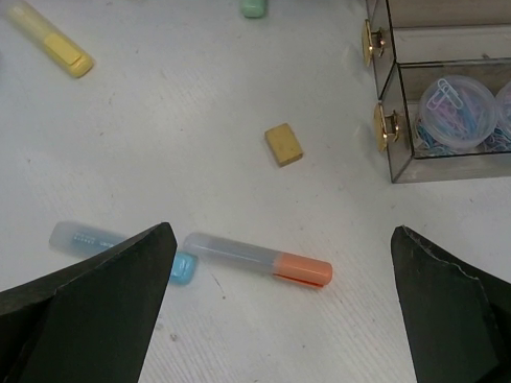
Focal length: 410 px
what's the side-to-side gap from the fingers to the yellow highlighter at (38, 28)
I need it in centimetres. 24.2 centimetres to the left
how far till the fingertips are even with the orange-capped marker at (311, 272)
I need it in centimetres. 6.7 centimetres
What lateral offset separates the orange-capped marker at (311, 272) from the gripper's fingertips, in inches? 0.6 inches to the right
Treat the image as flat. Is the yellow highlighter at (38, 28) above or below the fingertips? above
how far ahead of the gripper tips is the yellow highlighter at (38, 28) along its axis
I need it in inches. 10.9 inches
